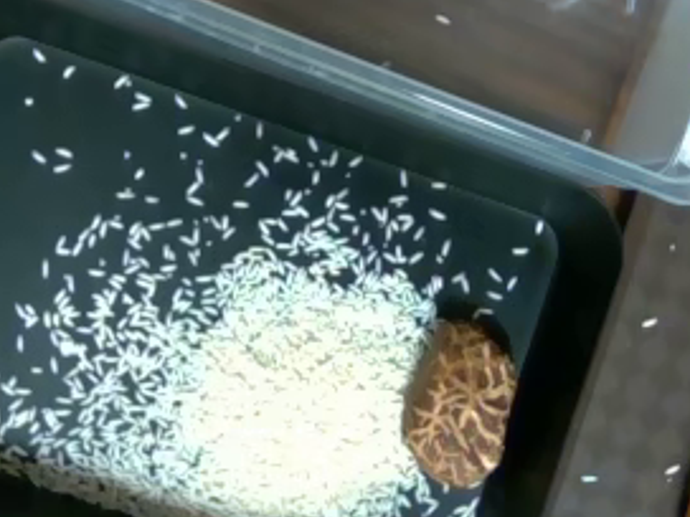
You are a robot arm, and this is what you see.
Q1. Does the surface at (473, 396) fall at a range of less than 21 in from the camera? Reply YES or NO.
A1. YES

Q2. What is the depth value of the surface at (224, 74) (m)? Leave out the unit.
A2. 0.319

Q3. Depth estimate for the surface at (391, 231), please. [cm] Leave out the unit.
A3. 33.9

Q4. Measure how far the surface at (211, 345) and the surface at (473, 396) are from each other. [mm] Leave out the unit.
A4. 105

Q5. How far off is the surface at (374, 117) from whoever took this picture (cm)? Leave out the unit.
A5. 32.0

